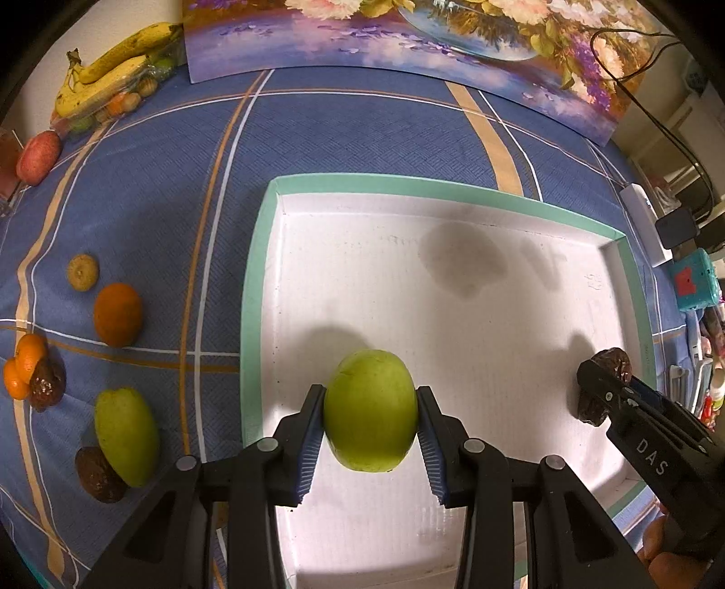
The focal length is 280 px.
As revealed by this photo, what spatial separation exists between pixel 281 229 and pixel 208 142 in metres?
0.113

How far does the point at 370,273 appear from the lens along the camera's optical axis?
14.8 cm

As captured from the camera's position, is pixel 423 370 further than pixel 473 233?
No

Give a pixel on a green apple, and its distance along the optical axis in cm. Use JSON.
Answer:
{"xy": [371, 410], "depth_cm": 9.5}

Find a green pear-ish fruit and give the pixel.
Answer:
(127, 435)

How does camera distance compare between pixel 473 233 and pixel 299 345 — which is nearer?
pixel 299 345

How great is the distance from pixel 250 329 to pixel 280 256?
50mm

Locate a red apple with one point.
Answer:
(38, 156)

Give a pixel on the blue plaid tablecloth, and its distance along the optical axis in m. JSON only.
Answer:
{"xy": [362, 136], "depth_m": 0.171}

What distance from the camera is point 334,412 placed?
0.327ft

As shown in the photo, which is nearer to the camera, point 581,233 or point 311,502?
point 311,502

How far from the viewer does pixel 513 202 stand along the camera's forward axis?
14.9 cm

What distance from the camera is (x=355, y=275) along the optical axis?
5.76 inches

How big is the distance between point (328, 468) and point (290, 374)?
0.050 m

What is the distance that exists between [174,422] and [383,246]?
6.02 inches

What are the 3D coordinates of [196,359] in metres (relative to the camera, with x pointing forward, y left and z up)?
(0.127, 0.090, -0.022)

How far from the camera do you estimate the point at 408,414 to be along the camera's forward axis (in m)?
0.099

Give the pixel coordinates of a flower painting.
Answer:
(408,50)

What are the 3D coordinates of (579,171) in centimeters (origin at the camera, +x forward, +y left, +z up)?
(21.6, -24.5, 17.0)

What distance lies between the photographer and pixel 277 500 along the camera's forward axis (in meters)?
0.062

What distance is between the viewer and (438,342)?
144 mm

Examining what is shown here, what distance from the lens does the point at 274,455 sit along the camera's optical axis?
0.235 feet

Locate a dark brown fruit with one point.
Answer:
(45, 385)
